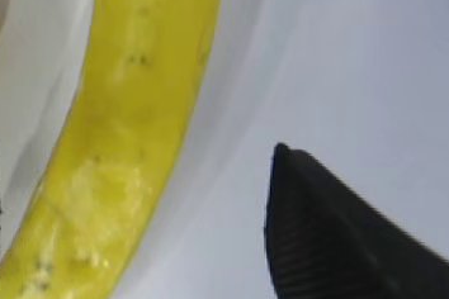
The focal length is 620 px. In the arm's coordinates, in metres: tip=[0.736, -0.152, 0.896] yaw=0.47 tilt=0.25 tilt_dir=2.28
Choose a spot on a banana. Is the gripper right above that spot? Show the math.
Banana: at (126, 61)
Where the gripper would land: (137, 125)
Offset right in the picture: about -0.003 m
Offset up in the picture: about 0.017 m
Picture right, in the arm's axes = (cos(yaw), sin(yaw)) = (cos(0.47), sin(0.47)) = (0.892, 0.453)
Picture up, in the arm's axes = (-sin(yaw), cos(yaw)) = (-0.453, 0.892)
Move = offset right * picture right + offset up * picture up = -0.003 * (0.892, 0.453) + 0.017 * (-0.453, 0.892) = (-0.010, 0.014) m
New position = tip + move = (0.736, -0.152) + (-0.010, 0.014) = (0.726, -0.138) m
Distance to move = sqrt((-0.010)^2 + 0.014^2) = 0.017 m
Lined up (within 0.02 m)? 0.017 < 0.02, so yes
